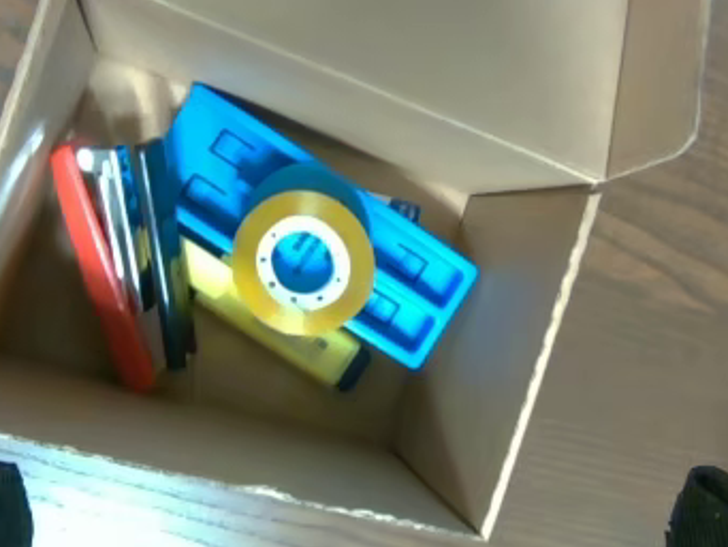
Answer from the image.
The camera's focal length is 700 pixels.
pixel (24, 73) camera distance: 185 mm
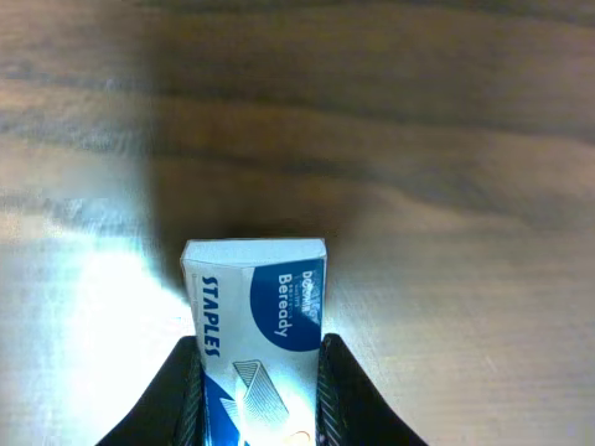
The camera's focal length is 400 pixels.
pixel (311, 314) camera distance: 82 mm
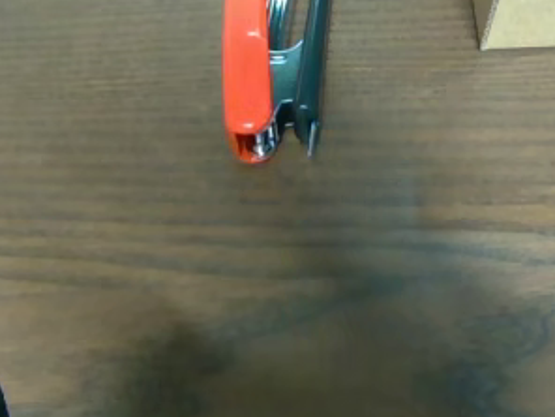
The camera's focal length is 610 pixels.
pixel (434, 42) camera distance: 219 mm
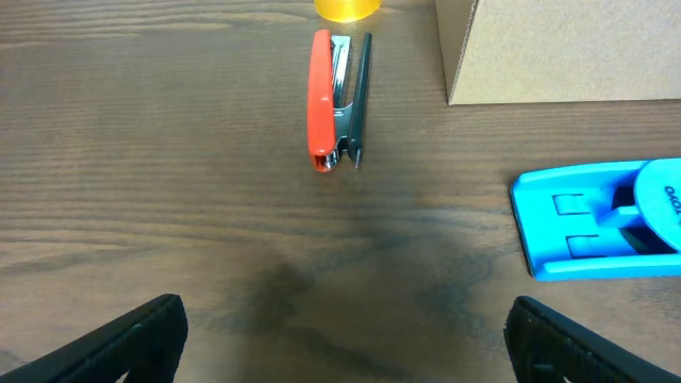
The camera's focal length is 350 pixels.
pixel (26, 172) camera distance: 222 mm
